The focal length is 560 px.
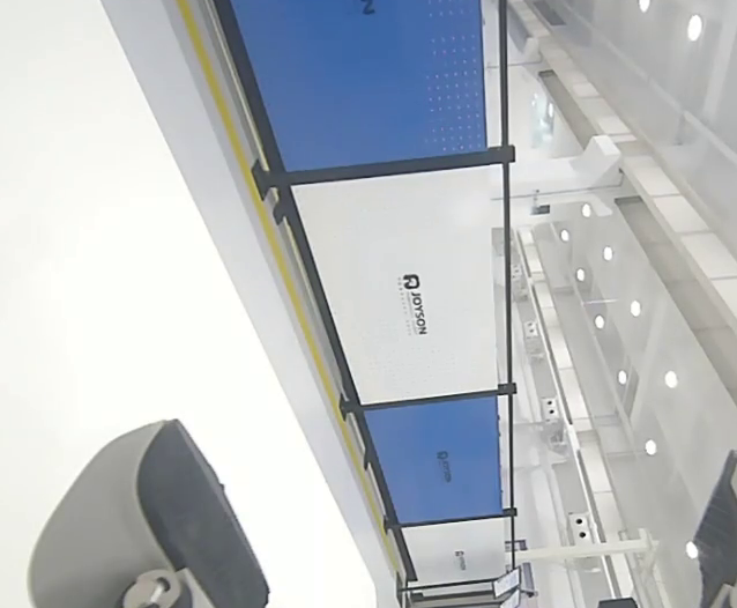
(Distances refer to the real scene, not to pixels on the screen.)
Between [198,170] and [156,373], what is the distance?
1.701 metres

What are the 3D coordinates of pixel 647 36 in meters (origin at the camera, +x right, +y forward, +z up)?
(3.138, 6.142, 2.954)

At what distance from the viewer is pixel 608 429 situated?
5.903 meters

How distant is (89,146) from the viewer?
383 millimetres

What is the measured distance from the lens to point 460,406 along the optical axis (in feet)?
9.325

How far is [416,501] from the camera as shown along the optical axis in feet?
11.079

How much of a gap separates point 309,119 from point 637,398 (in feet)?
16.062

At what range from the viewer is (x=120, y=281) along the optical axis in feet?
1.248

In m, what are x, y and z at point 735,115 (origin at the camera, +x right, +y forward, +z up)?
(3.380, 4.773, 1.756)

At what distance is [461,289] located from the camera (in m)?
2.458

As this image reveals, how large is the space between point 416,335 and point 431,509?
1.495 m

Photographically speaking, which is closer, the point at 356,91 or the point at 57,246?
the point at 57,246

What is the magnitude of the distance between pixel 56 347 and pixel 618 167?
260.04 inches

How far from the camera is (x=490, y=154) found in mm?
2354

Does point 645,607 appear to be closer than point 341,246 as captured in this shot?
No

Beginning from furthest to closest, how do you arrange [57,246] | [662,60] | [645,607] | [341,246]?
[662,60] → [645,607] → [341,246] → [57,246]

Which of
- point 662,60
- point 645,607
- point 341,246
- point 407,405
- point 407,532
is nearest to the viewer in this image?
point 341,246

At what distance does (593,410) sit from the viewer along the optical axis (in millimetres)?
6073

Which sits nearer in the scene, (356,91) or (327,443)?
(356,91)

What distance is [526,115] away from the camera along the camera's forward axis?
289.61 inches

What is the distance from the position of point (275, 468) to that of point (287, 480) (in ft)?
0.122

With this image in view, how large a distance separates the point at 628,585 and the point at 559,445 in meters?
1.762

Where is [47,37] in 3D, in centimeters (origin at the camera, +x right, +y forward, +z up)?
(-17.4, 36.7, 14.2)
